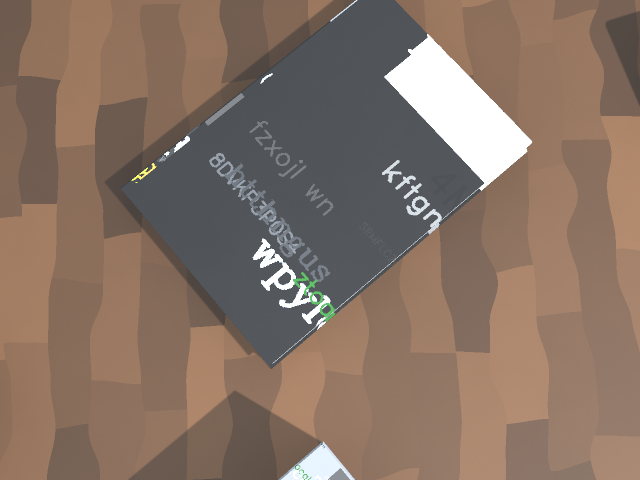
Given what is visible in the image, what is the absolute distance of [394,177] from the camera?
18.45 inches

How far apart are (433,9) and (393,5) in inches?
1.05

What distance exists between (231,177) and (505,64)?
0.158 meters

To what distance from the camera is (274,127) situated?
0.477 m

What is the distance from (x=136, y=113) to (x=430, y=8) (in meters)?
0.168

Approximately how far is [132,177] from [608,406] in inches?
10.44

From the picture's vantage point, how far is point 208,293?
45.8 centimetres

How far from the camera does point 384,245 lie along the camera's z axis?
460 millimetres

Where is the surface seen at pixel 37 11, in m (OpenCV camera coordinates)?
(-0.155, -0.125, 0.513)

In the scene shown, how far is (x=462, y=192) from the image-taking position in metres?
0.466

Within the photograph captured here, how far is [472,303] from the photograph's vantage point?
18.35 inches

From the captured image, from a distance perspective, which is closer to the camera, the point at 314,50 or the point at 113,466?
the point at 113,466

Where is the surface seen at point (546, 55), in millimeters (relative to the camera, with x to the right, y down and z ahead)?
(120, -98, 497)

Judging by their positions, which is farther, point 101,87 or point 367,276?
point 101,87

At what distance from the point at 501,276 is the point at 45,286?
231 millimetres

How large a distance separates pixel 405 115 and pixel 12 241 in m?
0.212

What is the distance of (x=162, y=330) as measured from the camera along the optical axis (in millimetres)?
468

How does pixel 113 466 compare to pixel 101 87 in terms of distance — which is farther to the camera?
pixel 101 87

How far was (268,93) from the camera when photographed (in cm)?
48.2

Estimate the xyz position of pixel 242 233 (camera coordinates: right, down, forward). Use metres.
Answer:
(-0.038, -0.003, 0.464)

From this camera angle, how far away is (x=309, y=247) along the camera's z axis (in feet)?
1.514
